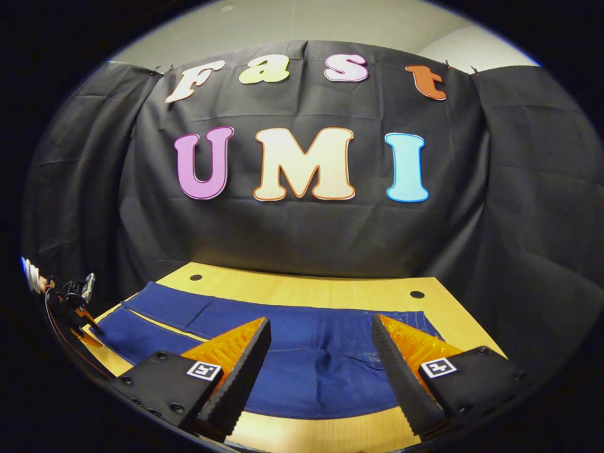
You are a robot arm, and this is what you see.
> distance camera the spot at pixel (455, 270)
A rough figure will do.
74 centimeters
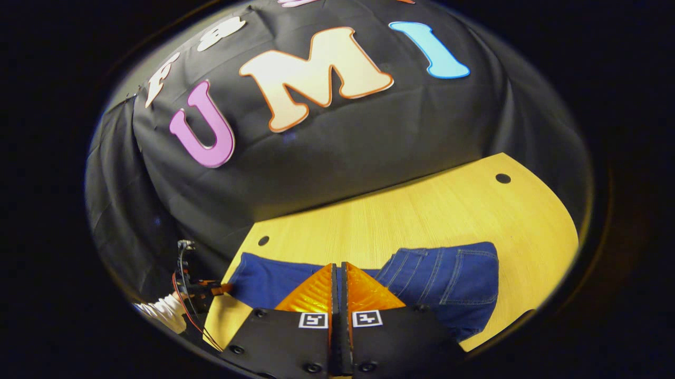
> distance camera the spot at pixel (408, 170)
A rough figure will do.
50 centimeters
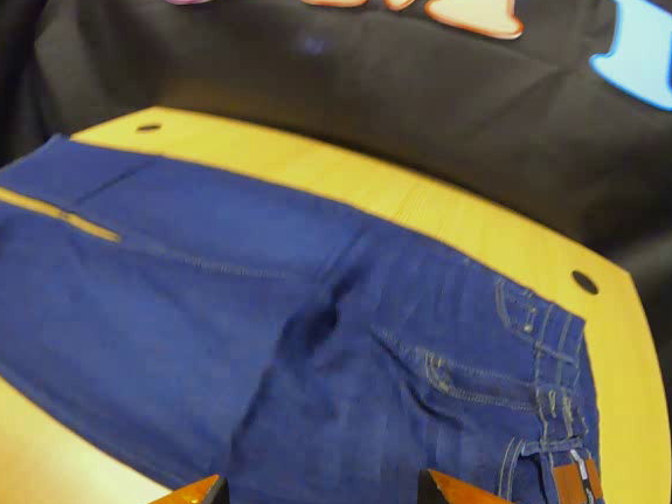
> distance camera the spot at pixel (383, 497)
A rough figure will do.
19 centimeters
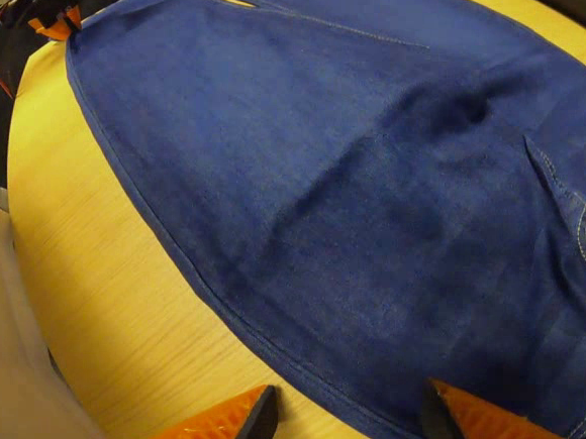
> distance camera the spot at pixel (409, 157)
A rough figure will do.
17 centimeters
